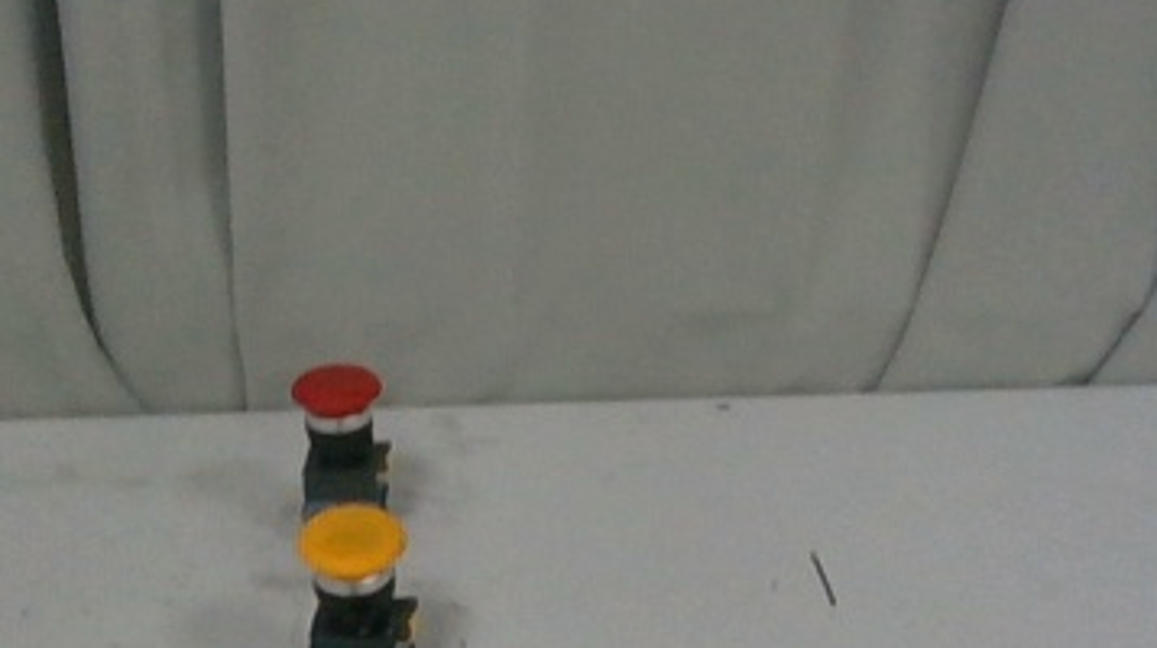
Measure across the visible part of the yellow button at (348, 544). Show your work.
Physical size ~ 3.7 cm
Opposite edges: (299, 544), (406, 544)
Size in the image = 406 - 299 = 107 px
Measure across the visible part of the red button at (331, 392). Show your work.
Physical size ~ 3.6 cm
Opposite edges: (293, 392), (377, 392)
Size in the image = 377 - 293 = 84 px
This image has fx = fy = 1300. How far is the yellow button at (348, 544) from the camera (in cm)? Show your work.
Distance from the camera = focal length * physical size / size in the image = 1300 * 3.7 / 107 = 45.0 cm
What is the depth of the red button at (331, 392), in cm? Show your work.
Distance from the camera = focal length * physical size / size in the image = 1300 * 3.6 / 84 = 55.7 cm
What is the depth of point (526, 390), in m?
0.678
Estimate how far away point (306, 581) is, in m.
0.557
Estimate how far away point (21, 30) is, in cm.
54.6
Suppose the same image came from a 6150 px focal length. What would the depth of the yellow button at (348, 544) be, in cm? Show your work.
Distance from the camera = focal length * physical size / size in the image = 6150 * 3.7 / 107 = 212.7 cm
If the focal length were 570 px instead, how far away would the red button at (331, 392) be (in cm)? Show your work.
Distance from the camera = focal length * physical size / size in the image = 570 * 3.6 / 84 = 24.4 cm
